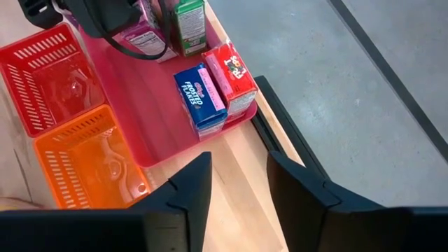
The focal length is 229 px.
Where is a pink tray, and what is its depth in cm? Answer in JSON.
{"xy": [151, 126], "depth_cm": 37.8}
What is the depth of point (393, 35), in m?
1.39
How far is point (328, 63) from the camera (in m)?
1.31
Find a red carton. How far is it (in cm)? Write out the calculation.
Location: (231, 73)
Edges: (220, 45), (244, 111)
Size in the image = √((244 − 220)² + (111 − 45)²) = 70 px
True size ≈ 8.6 cm
Depth = focal length × true size ÷ size in the image = 229 × 8.6 ÷ 70 = 28.1 cm
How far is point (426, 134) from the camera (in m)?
1.24
